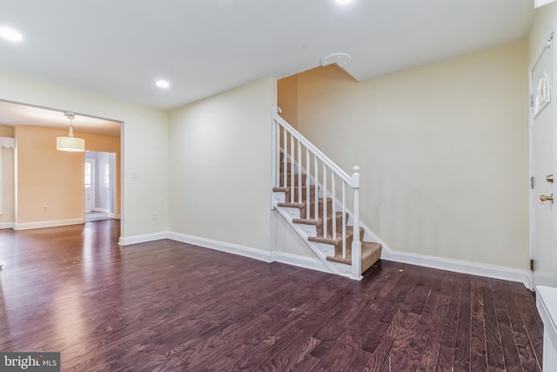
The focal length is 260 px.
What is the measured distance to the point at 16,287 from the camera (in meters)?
2.47

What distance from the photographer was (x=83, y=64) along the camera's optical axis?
285 centimetres

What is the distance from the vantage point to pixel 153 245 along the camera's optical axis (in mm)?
4191

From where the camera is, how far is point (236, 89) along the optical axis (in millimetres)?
3652

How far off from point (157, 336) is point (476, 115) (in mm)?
3525

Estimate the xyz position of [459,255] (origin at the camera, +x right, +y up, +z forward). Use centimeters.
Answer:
(198, -76, 283)

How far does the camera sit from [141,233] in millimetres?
4375

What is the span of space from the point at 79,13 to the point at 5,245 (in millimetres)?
4316

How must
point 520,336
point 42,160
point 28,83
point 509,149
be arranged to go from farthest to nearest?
point 42,160, point 28,83, point 509,149, point 520,336

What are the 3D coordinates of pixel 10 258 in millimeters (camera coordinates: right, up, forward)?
(-3615, -973, 3473)

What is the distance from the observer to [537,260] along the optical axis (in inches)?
87.0

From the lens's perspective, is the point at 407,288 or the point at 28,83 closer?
the point at 407,288

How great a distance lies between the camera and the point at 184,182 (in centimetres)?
444

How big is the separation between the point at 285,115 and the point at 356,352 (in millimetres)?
3598

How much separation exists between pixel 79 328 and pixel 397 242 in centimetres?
321

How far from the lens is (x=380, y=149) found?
131 inches

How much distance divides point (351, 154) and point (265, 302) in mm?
2288

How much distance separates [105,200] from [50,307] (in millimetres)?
8360

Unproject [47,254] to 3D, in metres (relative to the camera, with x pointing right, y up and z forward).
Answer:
(-3.26, -0.97, 3.64)

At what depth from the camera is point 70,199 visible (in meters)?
6.45

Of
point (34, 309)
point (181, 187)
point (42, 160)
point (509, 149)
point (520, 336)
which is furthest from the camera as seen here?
point (42, 160)

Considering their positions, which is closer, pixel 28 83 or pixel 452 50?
pixel 452 50

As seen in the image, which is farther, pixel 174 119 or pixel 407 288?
pixel 174 119
